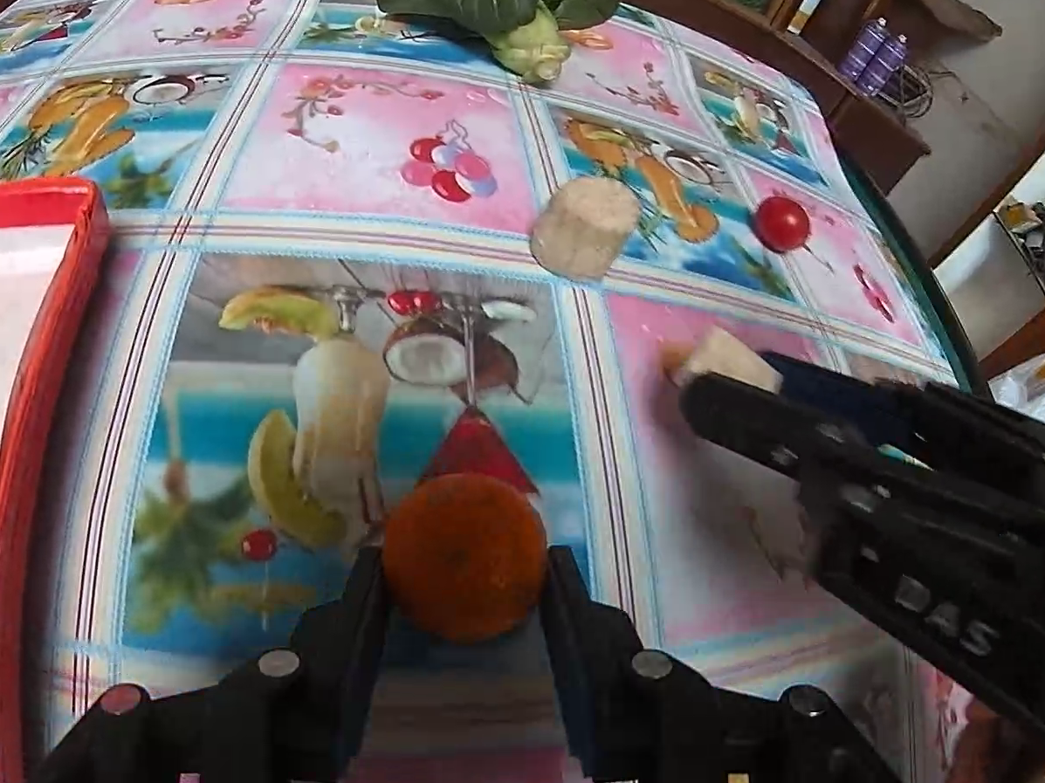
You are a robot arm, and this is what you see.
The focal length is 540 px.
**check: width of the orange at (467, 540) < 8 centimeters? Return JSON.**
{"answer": true}

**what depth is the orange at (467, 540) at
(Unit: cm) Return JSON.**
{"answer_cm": 9.9}

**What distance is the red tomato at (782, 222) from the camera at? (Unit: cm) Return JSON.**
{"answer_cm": 22.8}

